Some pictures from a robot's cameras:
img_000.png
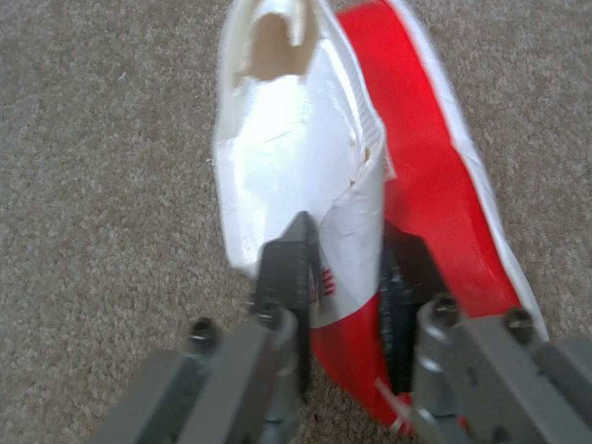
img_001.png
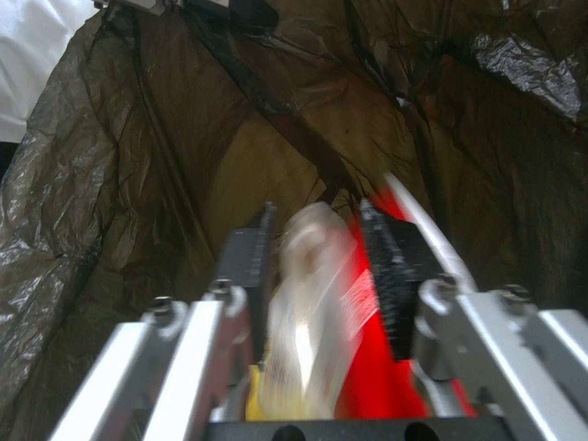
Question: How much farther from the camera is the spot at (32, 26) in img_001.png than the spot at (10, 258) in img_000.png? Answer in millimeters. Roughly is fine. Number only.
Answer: 213

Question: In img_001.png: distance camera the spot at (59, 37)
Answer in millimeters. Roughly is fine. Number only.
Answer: 390

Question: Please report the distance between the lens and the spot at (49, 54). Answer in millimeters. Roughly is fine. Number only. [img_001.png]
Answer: 395

